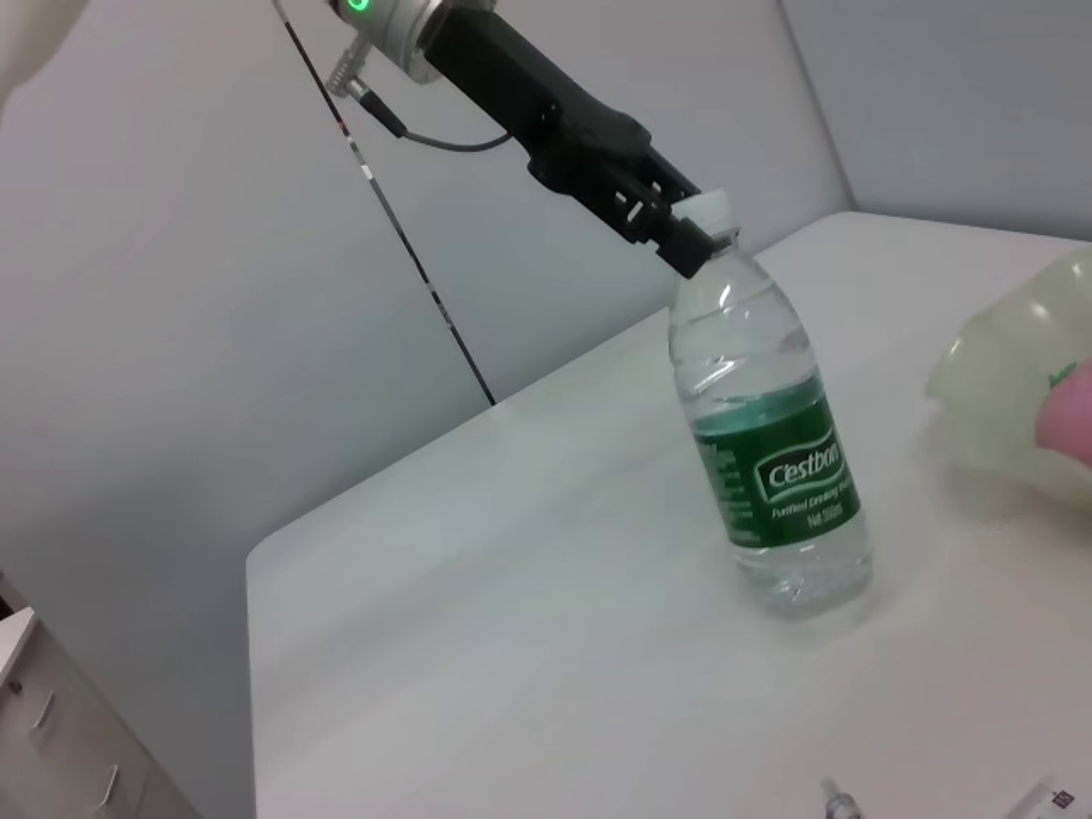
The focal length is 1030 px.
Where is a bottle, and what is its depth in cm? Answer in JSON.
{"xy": [748, 384], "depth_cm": 43.3}
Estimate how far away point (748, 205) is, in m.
0.91
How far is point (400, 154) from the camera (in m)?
0.83
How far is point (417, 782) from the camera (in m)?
0.49
